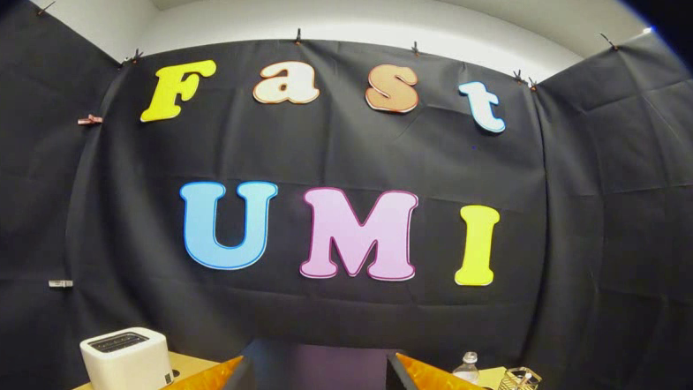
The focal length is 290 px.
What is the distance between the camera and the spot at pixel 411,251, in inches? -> around 34 in
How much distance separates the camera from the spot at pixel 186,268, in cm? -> around 77 cm
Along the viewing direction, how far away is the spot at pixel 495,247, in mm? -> around 919 mm
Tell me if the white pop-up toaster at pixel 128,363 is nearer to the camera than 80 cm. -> yes
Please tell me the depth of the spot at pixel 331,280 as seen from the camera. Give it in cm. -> around 82 cm
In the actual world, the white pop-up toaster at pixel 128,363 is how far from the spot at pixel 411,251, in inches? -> around 33 in
